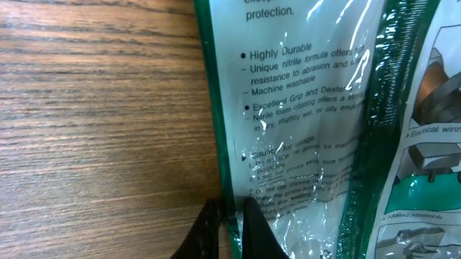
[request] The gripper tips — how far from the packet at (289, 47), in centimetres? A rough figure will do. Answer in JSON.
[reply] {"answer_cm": 7}
